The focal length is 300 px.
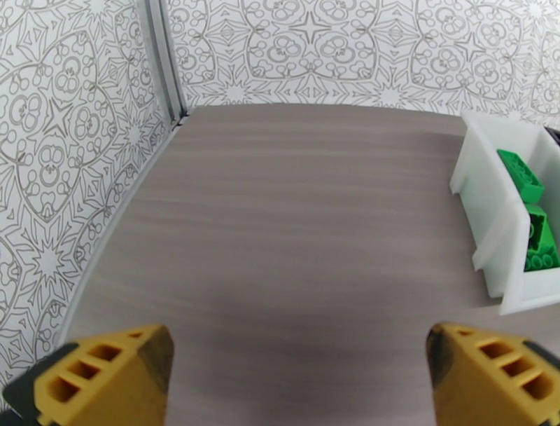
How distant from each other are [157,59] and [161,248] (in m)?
0.317

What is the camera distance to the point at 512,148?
0.784 ft

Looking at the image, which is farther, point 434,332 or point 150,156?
point 150,156

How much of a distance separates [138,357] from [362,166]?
276 millimetres

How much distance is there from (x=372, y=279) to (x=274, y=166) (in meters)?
0.159

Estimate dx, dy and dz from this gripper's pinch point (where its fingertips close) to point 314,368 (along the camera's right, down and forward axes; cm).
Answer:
(1.1, 5.6, 7.4)

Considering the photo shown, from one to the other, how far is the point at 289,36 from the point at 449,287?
14.57 inches

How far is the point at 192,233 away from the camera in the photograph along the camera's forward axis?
24.8cm

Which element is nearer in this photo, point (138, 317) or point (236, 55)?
point (138, 317)

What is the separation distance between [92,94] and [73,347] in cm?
33.8

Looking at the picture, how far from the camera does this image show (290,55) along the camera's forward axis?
38.7 centimetres

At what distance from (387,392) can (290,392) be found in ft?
0.201

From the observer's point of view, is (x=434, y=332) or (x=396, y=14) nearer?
(x=434, y=332)

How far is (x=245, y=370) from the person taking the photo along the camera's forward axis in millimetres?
165

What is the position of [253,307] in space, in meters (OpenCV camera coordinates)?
(-0.029, 0.073, 0.198)

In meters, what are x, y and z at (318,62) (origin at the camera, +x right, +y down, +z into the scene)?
(0.035, -0.207, 0.392)

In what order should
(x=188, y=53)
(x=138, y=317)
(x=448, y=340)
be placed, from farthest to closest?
(x=188, y=53) > (x=138, y=317) > (x=448, y=340)

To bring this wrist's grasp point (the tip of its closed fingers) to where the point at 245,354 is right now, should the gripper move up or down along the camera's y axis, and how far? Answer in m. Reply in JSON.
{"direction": "down", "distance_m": 0.052}

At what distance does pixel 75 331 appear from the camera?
17.3 centimetres

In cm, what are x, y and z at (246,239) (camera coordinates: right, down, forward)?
(-3.9, 3.0, 24.1)

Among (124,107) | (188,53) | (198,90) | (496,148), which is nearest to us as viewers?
(496,148)

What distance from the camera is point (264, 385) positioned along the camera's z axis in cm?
15.7

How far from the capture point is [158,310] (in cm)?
19.5

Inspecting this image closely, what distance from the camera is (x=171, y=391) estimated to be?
0.493 feet

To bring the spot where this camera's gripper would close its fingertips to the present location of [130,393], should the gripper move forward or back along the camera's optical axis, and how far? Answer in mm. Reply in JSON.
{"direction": "back", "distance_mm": 31}

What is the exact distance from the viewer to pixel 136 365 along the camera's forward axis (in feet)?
0.214

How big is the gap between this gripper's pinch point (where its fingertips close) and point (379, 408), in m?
0.106
